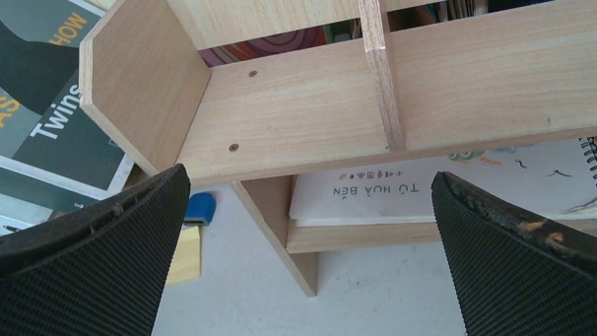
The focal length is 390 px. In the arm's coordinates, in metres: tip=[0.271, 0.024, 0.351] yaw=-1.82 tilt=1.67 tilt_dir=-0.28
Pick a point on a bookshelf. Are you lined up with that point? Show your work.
Bookshelf: pixel (296, 107)
Going straight down, the gripper lands at: (356, 285)
Gap right in the image ≈ -0.040 m
Gap up in the image ≈ 0.154 m
Image right, in the arm's axes = (cos(yaw), sin(yaw)) = (cos(-1.82), sin(-1.82)) = (-0.247, -0.969)
Image up, in the arm's axes = (-sin(yaw), cos(yaw)) = (0.969, -0.247)
Move = gap right · image right + gap up · image up = -0.040 · (-0.247, -0.969) + 0.154 · (0.969, -0.247) = (0.159, 0.001) m
New position = tip + move = (0.271, 0.024) + (0.159, 0.001) = (0.430, 0.025) m
Length of the move = √(0.159² + 0.001²) = 0.159 m
Lined up (within 0.02 m)? 0.159 ≥ 0.02, so no
